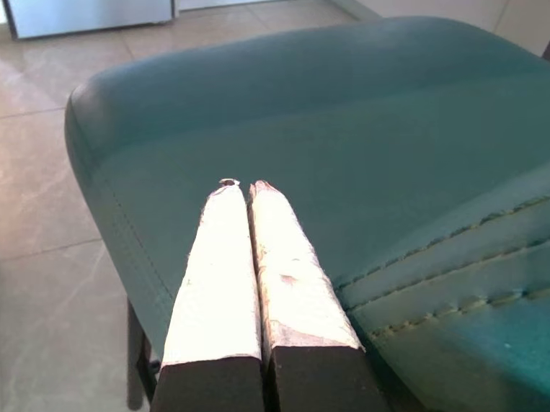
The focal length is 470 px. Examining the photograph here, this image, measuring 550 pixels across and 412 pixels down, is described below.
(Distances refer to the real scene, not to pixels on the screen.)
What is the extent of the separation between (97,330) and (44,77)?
1.066m

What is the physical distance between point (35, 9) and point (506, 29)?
62.54 inches

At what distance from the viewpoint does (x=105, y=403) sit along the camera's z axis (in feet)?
2.506

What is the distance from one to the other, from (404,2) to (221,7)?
0.789 m

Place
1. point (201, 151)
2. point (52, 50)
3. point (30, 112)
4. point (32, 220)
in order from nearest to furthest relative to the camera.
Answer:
point (201, 151) → point (32, 220) → point (30, 112) → point (52, 50)

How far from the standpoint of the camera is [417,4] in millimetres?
1750

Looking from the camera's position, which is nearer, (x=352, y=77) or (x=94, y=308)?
(x=352, y=77)

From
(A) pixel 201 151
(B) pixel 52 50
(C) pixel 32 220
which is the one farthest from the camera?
(B) pixel 52 50

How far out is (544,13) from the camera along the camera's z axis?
1368 millimetres

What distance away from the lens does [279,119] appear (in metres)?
0.329

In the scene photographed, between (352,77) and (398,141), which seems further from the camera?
(352,77)

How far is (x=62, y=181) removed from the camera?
1163mm

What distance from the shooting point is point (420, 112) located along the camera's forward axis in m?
0.361

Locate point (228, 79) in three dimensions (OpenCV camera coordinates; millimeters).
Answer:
(-36, -97, 359)

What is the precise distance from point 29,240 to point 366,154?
933mm

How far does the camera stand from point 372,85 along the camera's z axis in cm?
38.0

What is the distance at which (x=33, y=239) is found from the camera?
1005mm

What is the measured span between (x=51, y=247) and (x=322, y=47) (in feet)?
2.727

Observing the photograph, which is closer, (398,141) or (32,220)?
(398,141)

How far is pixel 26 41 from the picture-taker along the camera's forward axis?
1.711 m

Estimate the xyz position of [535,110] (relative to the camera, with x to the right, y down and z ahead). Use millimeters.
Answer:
(195, -72, 386)

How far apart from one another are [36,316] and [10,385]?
0.148 meters

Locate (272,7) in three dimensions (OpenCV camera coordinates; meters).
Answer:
(-0.020, -0.905, 2.166)
